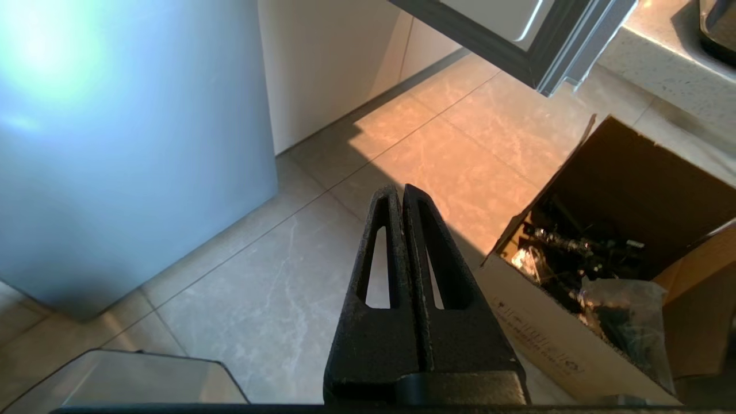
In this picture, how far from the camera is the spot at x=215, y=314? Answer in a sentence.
In camera coordinates, the spot at x=215, y=314 has a depth of 0.946 m.
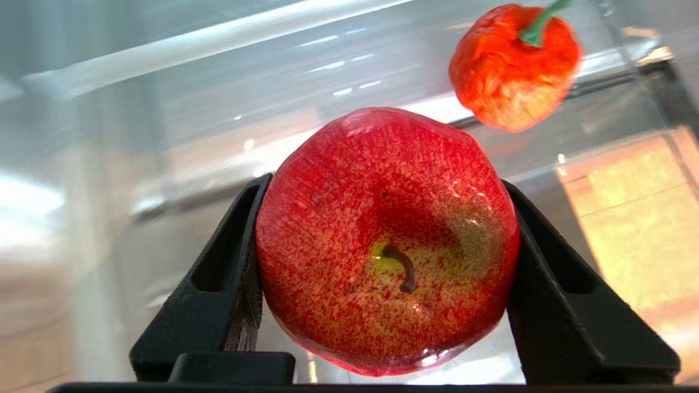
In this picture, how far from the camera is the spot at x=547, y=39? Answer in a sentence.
In camera coordinates, the spot at x=547, y=39 has a depth of 0.206 m.
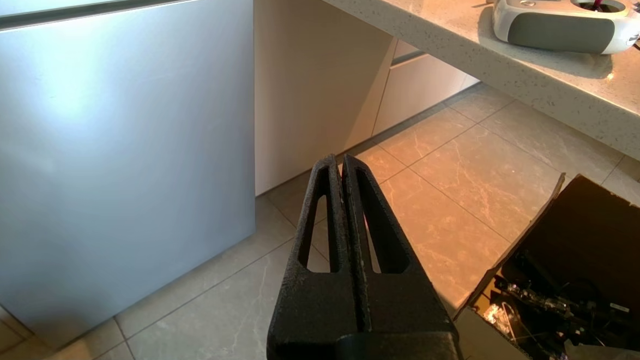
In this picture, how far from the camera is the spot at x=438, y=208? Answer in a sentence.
In camera coordinates, the spot at x=438, y=208 has a depth of 1.309 m.
